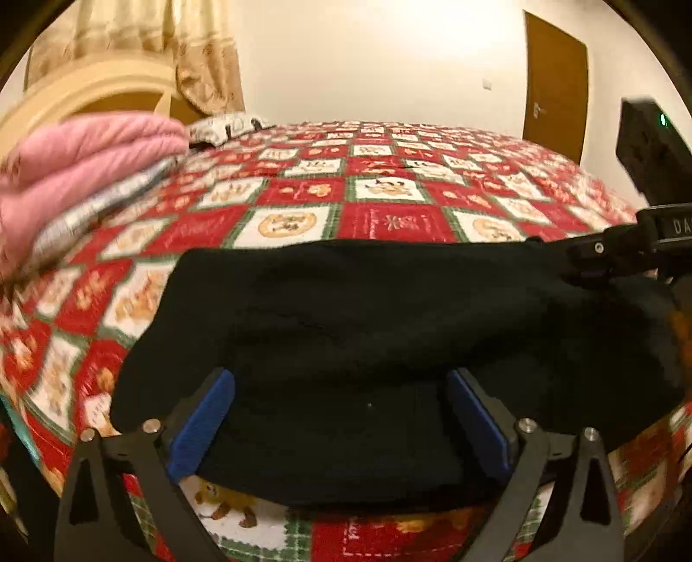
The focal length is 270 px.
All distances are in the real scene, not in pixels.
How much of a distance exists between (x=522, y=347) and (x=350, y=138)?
673 mm

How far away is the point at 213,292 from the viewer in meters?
0.129

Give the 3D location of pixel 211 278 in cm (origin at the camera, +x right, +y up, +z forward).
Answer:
(-7.0, 1.0, 13.5)

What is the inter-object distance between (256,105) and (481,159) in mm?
1927

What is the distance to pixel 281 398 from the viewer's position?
0.098 m

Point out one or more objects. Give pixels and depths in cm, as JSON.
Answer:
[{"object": "black pants", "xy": [367, 346], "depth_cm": 10.8}]

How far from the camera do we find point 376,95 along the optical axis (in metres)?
1.670

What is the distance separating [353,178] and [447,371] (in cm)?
28.6

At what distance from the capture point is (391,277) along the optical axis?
138 millimetres

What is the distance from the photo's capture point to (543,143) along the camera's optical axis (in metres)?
1.684

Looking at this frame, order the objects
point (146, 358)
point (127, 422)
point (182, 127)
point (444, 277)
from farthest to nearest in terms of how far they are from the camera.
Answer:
point (182, 127), point (444, 277), point (146, 358), point (127, 422)

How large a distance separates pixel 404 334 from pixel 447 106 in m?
2.410

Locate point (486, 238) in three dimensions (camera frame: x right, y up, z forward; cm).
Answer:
(12.6, 4.8, 19.7)

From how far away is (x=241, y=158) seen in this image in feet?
1.585

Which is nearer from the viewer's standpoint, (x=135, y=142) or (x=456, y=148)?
(x=135, y=142)

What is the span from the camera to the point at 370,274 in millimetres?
140

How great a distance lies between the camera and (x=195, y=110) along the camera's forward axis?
955 mm

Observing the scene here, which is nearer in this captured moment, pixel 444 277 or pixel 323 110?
pixel 444 277
